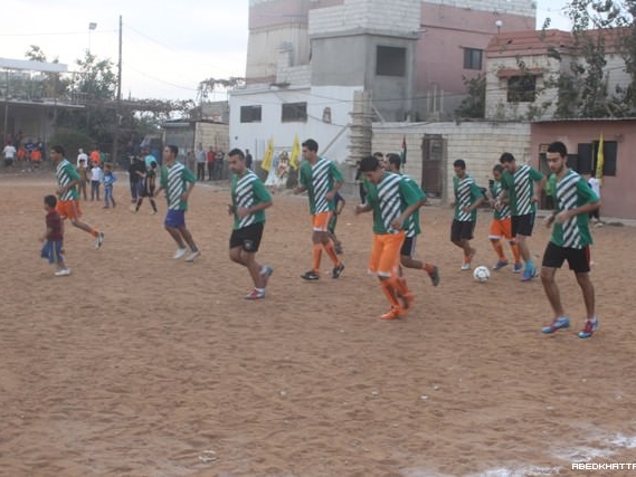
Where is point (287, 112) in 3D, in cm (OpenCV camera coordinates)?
(-137, -575, 4184)

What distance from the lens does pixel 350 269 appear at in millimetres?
13945

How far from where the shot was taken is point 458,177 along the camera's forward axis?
527 inches

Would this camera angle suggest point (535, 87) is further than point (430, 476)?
Yes

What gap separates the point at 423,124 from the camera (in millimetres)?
34591

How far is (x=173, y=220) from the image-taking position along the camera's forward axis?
14.2 metres

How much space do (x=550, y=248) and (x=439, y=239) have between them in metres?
10.5

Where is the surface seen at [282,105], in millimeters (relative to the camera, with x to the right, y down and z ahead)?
(-1639, -6093, 42126)

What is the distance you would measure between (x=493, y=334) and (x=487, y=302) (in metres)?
1.97

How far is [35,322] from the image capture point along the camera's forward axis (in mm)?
9510

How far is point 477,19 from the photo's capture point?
42808 mm

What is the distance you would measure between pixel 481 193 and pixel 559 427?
23.5 feet

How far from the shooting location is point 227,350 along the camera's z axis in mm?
8430

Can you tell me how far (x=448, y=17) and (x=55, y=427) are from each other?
3790 centimetres

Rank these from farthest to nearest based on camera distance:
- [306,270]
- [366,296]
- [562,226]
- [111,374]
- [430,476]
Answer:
[306,270]
[366,296]
[562,226]
[111,374]
[430,476]

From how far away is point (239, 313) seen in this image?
33.5ft

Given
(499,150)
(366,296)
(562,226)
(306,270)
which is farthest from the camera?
(499,150)

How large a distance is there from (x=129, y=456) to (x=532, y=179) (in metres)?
8.62

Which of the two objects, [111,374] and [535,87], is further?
[535,87]

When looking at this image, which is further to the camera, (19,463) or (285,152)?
(285,152)

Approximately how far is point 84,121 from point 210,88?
11.6m

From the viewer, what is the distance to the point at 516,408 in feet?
22.0

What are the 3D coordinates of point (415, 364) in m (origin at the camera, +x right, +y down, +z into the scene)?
(0.85, 1.10, 8.02)
